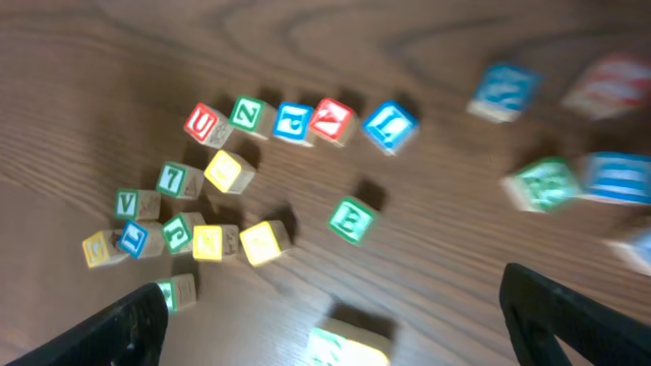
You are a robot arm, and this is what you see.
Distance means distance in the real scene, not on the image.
The segment joining the spot at pixel [158, 33] and the spot at pixel [352, 308] has a length of 37.2 cm.
The camera sees the spot at pixel [212, 296] at a depth of 33.0 cm.
From the viewpoint of this photo, the spot at pixel [66, 316] is 38.6 cm away.
The distance between the lens and the spot at pixel [352, 308] is 28.8 cm.
The distance from the camera to the spot at pixel [158, 33] is 38.4 cm.
